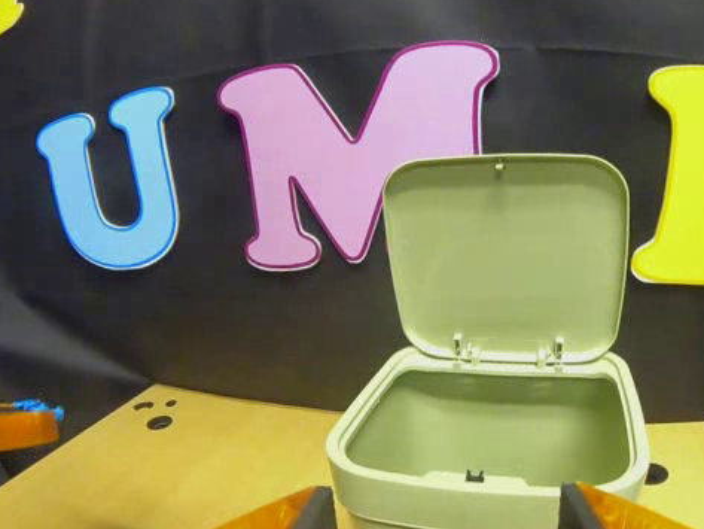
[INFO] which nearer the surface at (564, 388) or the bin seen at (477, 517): The bin seen at (477, 517)
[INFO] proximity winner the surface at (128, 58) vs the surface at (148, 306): The surface at (128, 58)
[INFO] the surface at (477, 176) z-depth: 33.3 cm
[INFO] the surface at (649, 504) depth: 43.3 cm
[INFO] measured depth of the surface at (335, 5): 49.1 cm
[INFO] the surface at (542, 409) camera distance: 39.8 cm
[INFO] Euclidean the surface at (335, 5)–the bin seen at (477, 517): 57.7 cm
